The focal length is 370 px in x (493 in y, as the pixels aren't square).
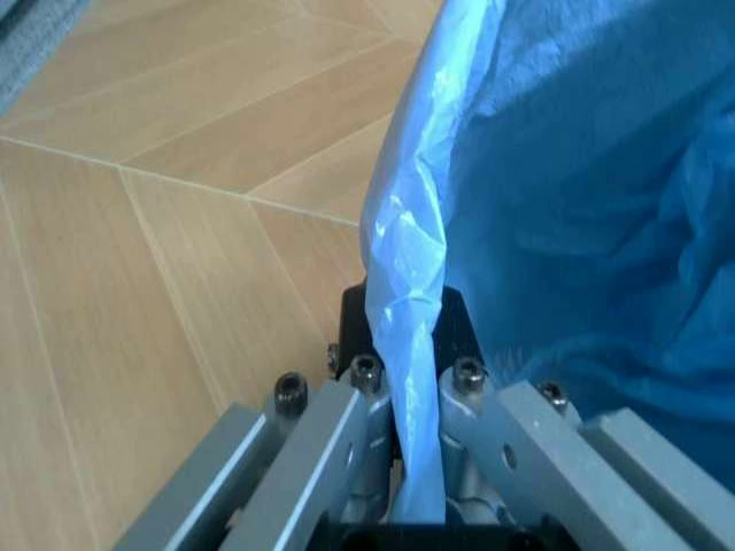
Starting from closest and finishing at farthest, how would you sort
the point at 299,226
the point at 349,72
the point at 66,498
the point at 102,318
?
the point at 66,498 < the point at 102,318 < the point at 299,226 < the point at 349,72

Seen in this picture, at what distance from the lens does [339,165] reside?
0.617 meters

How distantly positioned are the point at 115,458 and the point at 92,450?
0.026 meters

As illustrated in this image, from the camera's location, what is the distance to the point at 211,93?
649 mm

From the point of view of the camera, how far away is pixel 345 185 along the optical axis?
601 millimetres

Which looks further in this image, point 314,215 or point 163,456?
point 314,215

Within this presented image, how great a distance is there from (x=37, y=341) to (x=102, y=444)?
13.5 centimetres

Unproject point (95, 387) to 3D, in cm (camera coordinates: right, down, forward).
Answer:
(-31.2, 9.6, 42.4)

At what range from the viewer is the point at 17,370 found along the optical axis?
42.0 cm

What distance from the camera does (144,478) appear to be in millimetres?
393

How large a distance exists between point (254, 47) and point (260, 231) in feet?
1.120

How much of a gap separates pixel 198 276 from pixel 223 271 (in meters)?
0.033

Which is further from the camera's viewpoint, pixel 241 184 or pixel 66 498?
pixel 241 184

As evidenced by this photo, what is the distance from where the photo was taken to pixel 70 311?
0.456 metres

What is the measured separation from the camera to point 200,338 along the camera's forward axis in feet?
1.528

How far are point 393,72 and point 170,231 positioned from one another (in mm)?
476

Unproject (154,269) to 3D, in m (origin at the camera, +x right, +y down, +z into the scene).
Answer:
(-0.285, -0.008, 0.496)

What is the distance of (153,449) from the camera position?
15.99 inches

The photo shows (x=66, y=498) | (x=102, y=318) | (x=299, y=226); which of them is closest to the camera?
(x=66, y=498)

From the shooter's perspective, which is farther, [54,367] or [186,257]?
[186,257]

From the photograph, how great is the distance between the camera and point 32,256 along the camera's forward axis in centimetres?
48.0

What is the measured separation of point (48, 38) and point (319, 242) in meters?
0.583

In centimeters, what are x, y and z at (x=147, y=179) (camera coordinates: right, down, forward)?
(-32.8, -11.0, 55.3)
